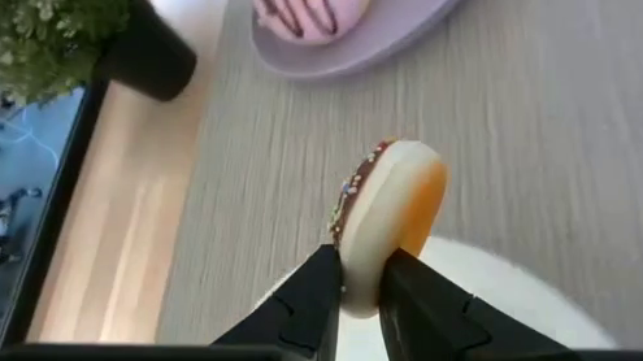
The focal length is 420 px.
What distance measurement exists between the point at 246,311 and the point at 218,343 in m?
0.198

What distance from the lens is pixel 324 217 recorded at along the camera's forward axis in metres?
0.241

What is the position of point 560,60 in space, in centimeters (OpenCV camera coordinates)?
(10.9, -5.5, 19.5)

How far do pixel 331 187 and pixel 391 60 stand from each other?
8.7 centimetres

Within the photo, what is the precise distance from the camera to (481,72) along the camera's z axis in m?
0.218

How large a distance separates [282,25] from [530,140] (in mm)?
172

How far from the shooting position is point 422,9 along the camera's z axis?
0.253 metres

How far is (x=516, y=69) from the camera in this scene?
0.677 ft

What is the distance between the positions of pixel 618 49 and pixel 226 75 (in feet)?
0.945

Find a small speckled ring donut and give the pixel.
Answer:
[391,221]

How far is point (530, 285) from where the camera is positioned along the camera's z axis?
0.484 feet

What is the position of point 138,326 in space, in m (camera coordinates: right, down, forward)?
(-0.136, 0.109, 0.304)

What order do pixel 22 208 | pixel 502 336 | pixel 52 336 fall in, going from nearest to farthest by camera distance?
pixel 502 336 → pixel 52 336 → pixel 22 208

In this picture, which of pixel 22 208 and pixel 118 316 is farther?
pixel 22 208

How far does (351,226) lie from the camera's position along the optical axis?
0.094 m

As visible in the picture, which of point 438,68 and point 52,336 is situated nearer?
point 438,68

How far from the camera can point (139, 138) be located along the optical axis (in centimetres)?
43.5

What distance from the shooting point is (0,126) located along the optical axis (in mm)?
4617
